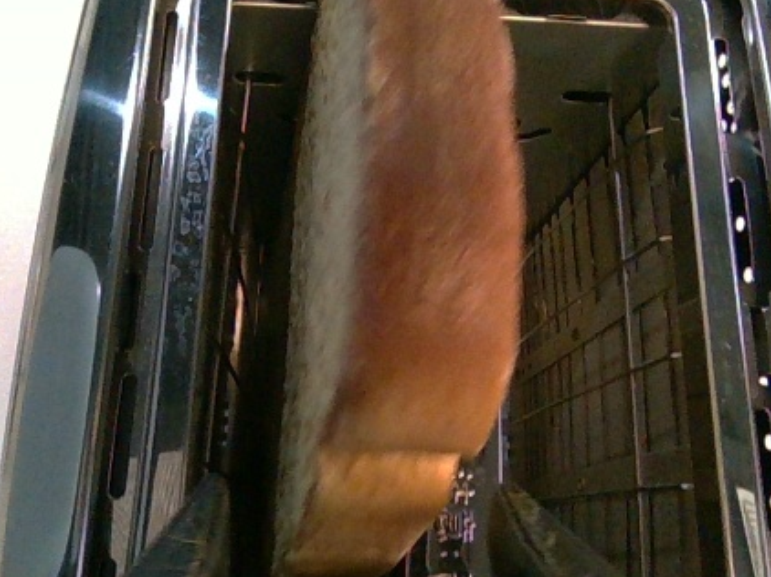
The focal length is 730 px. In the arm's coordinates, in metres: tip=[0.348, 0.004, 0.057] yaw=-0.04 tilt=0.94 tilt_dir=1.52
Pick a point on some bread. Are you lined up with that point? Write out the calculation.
Bread: pixel (399, 243)
Spot straight below the gripper: (354, 502)
Offset right in the picture: about -0.001 m
Offset up in the picture: about 0.014 m
Picture right, in the arm's axes = (cos(yaw), sin(yaw)) = (cos(-0.04), sin(-0.04)) = (0.999, -0.040)
Picture up, in the arm's axes = (-sin(yaw), cos(yaw)) = (0.040, 0.999)
Move = offset right * picture right + offset up * picture up = -0.001 * (0.999, -0.040) + 0.014 * (0.040, 0.999) = (0.000, 0.014) m
New position = tip + move = (0.348, 0.004) + (0.000, 0.014) = (0.348, 0.018) m
Length of the move = sqrt(0.000^2 + 0.014^2) = 0.014 m
Lined up (within 0.02 m)? 0.014 < 0.02, so yes
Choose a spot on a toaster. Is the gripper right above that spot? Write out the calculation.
Toaster: pixel (81, 369)
Spot straight below the gripper: (354, 502)
Offset right in the picture: about -0.044 m
Offset up in the picture: about 0.024 m
Picture right, in the arm's axes = (cos(yaw), sin(yaw)) = (cos(-0.04), sin(-0.04)) = (0.999, -0.040)
Picture up, in the arm's axes = (-sin(yaw), cos(yaw)) = (0.040, 0.999)
Move = offset right * picture right + offset up * picture up = -0.044 * (0.999, -0.040) + 0.024 * (0.040, 0.999) = (-0.043, 0.026) m
New position = tip + move = (0.348, 0.004) + (-0.043, 0.026) = (0.305, 0.030) m
Length of the move = sqrt((-0.043)^2 + 0.026^2) = 0.050 m
Lined up (within 0.02 m)? 0.050 >= 0.02, so no
